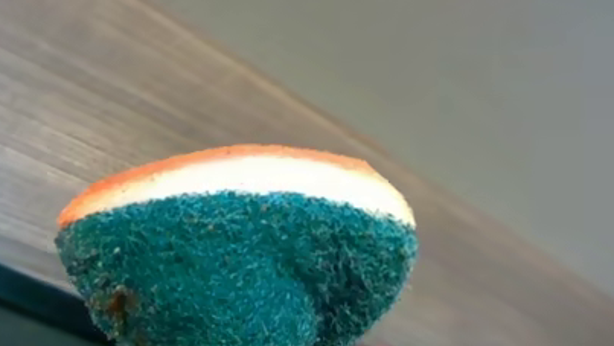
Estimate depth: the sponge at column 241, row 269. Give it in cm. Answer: 7.2 cm
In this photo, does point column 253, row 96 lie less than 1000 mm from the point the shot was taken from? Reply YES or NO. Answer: YES
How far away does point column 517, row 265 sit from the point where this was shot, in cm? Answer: 57.6 cm
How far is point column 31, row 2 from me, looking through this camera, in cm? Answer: 35.3 cm
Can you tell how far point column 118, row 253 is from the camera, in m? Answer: 0.071 m
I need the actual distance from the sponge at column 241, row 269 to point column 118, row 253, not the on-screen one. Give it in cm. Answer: 1.9 cm
